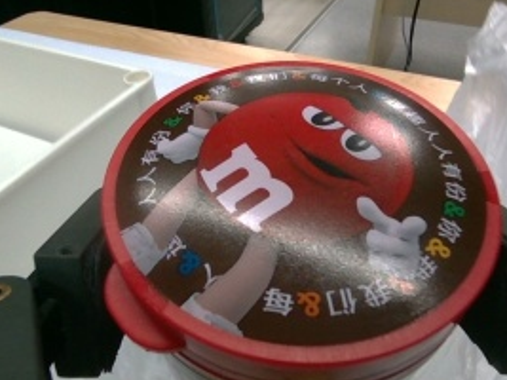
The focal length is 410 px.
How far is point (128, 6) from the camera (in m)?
1.387
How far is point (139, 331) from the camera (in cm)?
6.4
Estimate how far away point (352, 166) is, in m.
0.081
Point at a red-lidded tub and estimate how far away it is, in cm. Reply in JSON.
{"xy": [302, 221], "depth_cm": 7.2}
